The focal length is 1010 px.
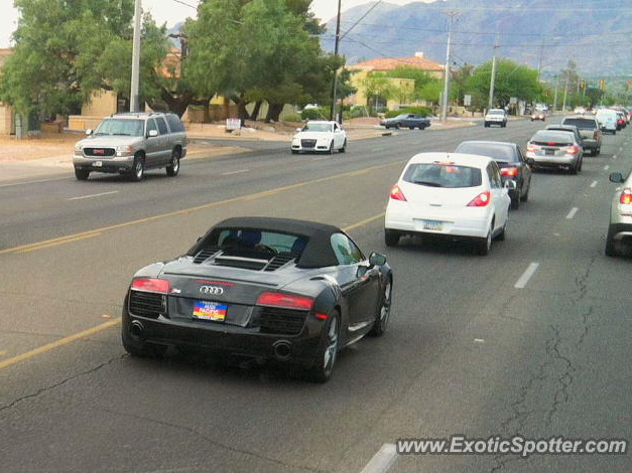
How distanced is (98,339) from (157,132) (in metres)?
21.9

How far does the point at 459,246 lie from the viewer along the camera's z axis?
18.0 metres

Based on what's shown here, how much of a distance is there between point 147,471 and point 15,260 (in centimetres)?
870

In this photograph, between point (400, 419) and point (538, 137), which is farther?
point (538, 137)

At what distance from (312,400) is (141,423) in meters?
1.45

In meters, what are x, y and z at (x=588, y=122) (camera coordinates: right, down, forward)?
(13.63, -5.73, 50.76)

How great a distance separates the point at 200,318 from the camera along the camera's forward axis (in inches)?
319

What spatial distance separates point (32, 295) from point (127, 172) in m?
18.0

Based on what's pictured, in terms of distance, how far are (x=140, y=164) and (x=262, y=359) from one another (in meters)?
22.5

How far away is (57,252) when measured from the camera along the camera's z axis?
15.1m

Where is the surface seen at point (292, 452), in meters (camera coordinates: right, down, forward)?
(-0.15, 1.42, 6.65)

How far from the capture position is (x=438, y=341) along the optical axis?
403 inches

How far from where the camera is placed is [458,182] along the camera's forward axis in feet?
55.6

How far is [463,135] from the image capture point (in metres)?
76.7

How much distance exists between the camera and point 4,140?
47.2 m

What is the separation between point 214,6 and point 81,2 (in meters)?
6.50

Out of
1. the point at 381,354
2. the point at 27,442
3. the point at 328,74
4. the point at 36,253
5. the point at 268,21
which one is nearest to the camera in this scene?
the point at 27,442

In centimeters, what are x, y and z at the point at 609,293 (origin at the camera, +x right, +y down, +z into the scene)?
(395, 77, 1365)

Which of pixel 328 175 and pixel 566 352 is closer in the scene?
pixel 566 352

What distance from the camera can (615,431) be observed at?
745 cm

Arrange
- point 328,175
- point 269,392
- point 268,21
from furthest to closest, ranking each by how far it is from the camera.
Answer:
point 268,21 → point 328,175 → point 269,392

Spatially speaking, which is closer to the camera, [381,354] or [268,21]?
[381,354]

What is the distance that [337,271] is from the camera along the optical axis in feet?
29.3
